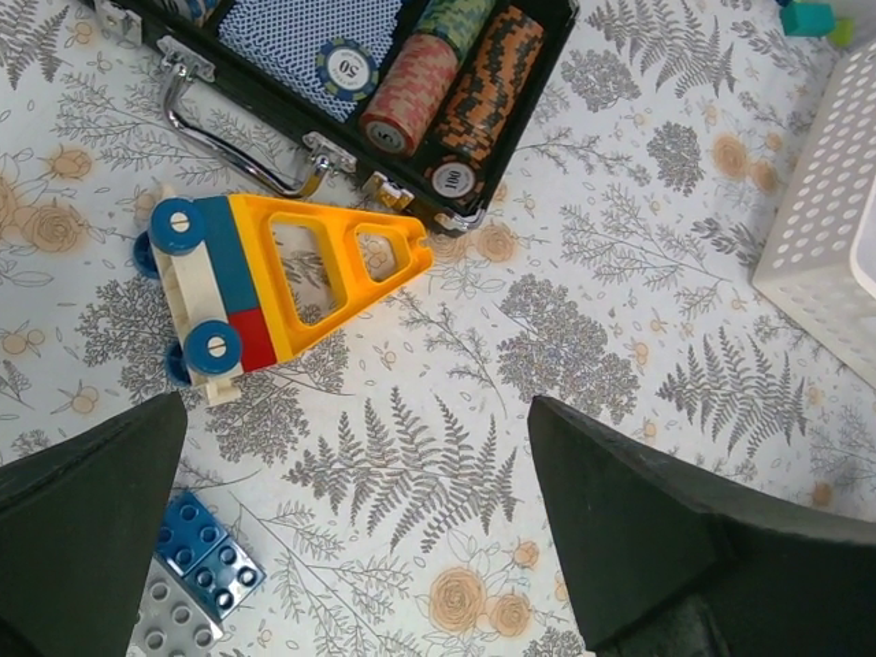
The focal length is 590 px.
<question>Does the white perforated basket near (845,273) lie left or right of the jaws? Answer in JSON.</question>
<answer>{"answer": "right"}</answer>
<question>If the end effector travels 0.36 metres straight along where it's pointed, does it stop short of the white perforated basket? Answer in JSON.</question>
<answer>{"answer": false}</answer>
